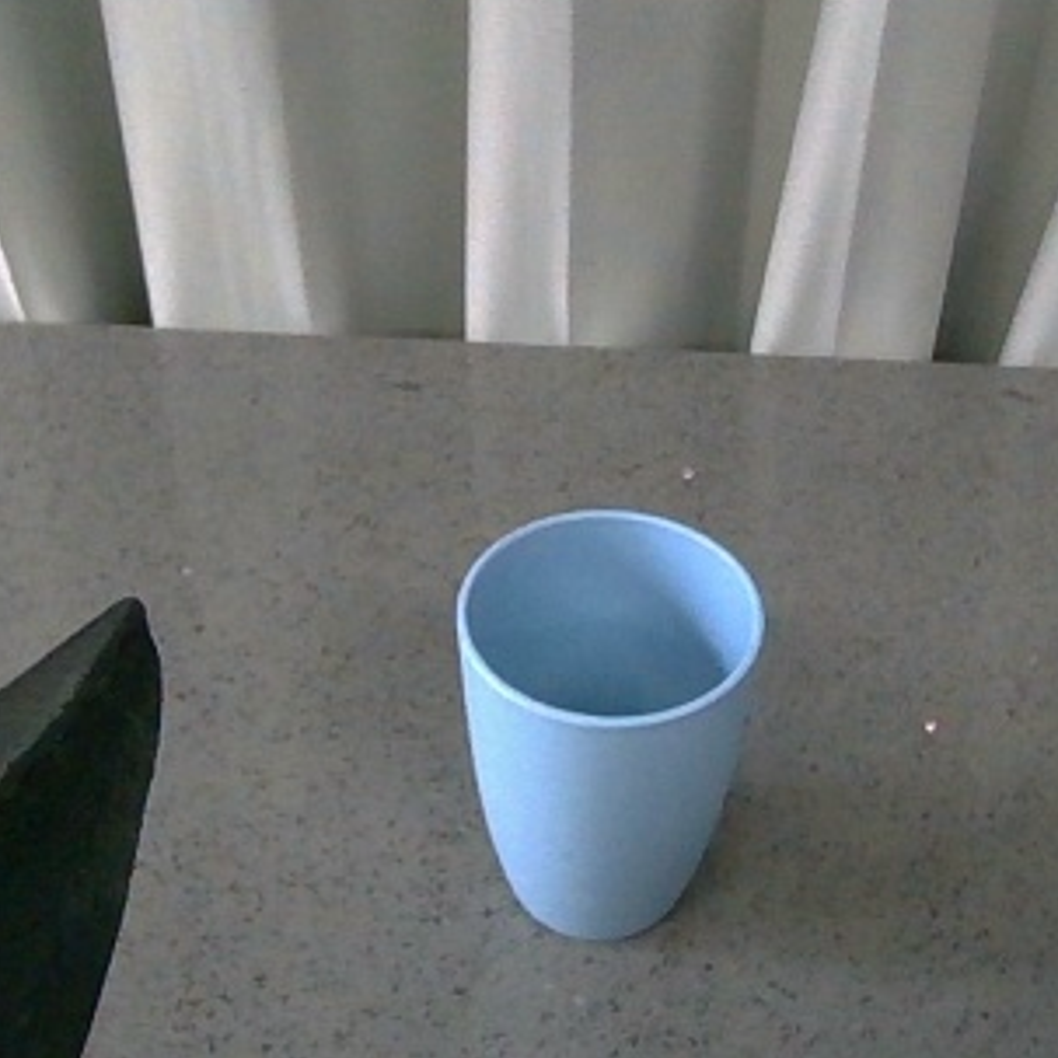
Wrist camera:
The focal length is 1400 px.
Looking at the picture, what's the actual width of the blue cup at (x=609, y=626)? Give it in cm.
About 6.7 cm across.
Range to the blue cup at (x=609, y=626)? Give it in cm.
40.1 cm, roughly.
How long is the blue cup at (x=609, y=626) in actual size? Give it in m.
0.116 m.
